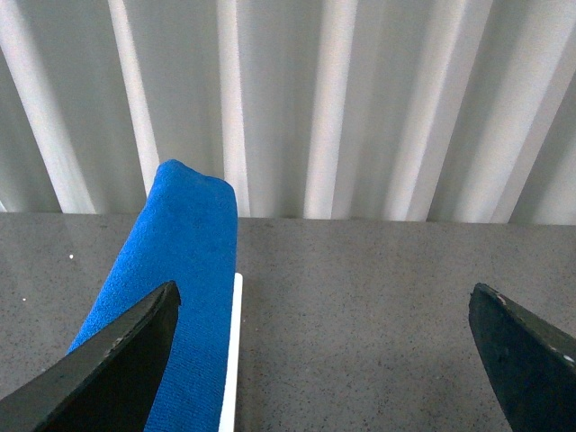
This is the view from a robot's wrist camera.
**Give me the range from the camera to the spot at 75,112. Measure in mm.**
Close to 560 mm.

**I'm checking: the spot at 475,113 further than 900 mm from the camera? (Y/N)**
N

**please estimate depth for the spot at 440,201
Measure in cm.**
Roughly 68.9 cm.

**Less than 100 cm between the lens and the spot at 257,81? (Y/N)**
Y

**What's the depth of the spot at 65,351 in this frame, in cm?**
Estimated at 40.3 cm.

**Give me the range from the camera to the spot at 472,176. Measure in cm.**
Maybe 64.9 cm.

